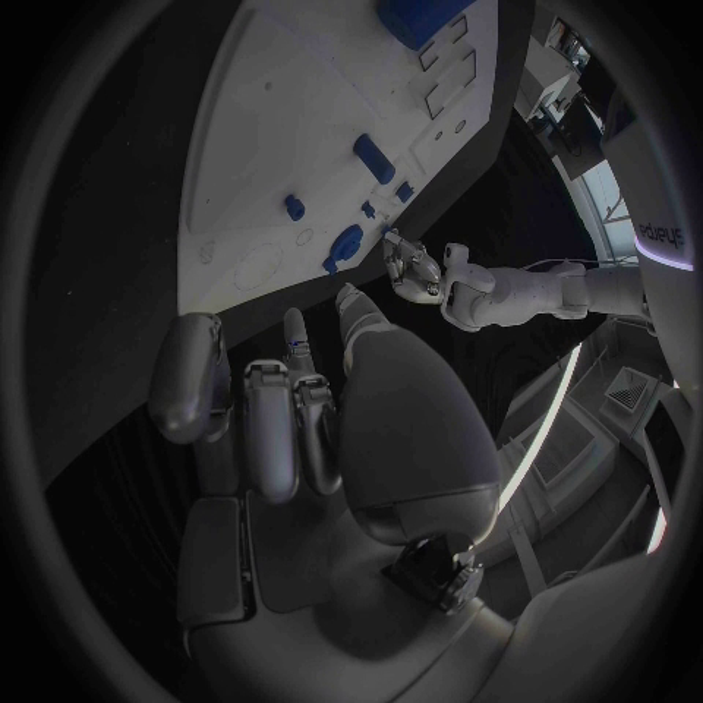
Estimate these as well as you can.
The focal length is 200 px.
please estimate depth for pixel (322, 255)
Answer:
It's roughly 29.4 cm from the lens.
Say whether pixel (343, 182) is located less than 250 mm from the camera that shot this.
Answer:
yes
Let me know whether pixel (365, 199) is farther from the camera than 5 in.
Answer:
yes
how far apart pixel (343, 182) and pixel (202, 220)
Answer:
Roughly 12.9 cm.
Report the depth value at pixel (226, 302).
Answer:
Looks like 20.3 cm.
